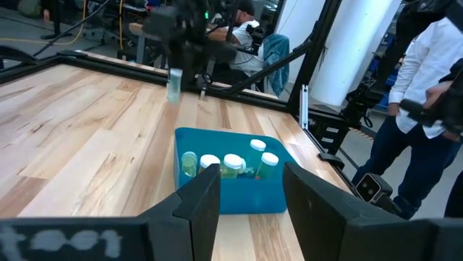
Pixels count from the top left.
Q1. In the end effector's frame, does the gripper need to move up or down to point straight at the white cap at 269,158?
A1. down

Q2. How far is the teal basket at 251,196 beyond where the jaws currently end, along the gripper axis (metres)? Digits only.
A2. 0.181

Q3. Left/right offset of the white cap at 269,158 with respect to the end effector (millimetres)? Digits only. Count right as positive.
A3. +47

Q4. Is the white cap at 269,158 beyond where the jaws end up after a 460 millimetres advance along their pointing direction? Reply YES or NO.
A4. NO

